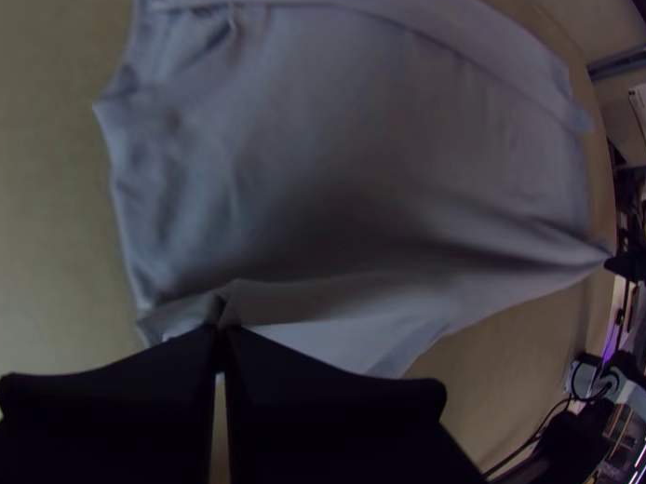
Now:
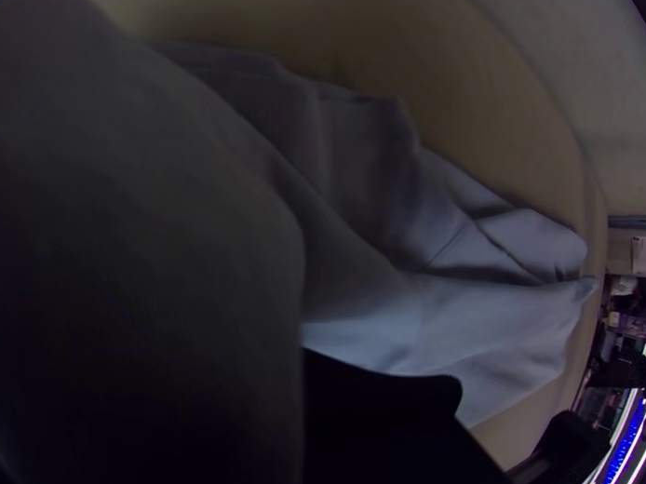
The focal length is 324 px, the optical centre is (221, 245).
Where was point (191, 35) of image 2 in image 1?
out of view
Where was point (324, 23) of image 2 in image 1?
out of view
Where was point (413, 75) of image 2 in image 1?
out of view
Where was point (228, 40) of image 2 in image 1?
out of view
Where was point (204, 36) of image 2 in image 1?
out of view
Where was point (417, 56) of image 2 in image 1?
out of view
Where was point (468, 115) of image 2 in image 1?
out of view
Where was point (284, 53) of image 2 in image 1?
out of view
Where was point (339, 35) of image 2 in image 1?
out of view
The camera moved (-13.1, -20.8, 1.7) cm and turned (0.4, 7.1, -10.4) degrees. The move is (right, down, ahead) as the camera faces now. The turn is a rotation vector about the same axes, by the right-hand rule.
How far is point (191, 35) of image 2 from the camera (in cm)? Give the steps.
Same point in image 1: out of view, so can't triangulate
Depth by eye ≈ 12.6 cm
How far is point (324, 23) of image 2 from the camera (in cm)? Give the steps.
Same point in image 1: out of view, so can't triangulate
Depth by eye ≈ 13.9 cm
